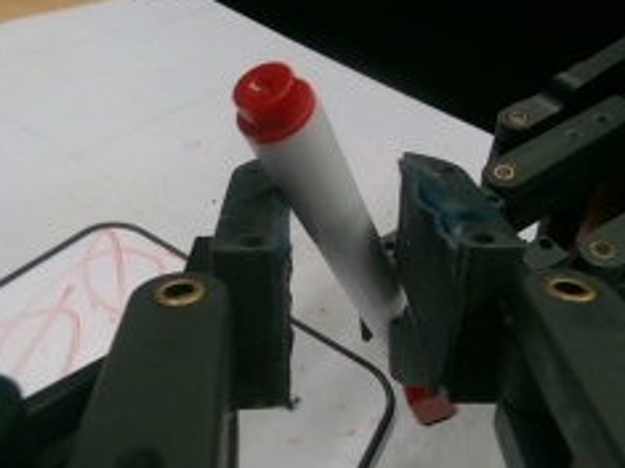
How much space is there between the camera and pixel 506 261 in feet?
0.233

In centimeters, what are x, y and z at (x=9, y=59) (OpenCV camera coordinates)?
(-19.7, -11.3, 37.5)

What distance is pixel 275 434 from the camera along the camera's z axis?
0.212 metres

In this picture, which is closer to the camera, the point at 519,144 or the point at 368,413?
the point at 519,144

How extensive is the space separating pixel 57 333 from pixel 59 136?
14.7cm

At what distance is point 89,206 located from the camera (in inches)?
11.33

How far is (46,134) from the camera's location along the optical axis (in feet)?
1.061

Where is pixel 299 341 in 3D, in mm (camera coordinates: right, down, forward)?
(-6, 47, 251)

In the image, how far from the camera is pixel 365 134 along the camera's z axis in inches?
16.92

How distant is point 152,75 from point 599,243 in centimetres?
35.4

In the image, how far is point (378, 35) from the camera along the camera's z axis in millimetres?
818

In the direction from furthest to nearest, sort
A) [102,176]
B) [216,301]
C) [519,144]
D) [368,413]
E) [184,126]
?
1. [184,126]
2. [102,176]
3. [368,413]
4. [519,144]
5. [216,301]

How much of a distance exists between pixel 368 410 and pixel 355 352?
3.2cm

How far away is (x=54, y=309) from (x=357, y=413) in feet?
0.418

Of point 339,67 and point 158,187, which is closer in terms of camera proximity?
point 158,187

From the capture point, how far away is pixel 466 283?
7.1cm

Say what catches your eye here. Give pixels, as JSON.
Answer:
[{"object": "red end knob", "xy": [269, 99]}, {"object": "white marker", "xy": [323, 190]}]

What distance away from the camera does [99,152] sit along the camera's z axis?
0.324 meters
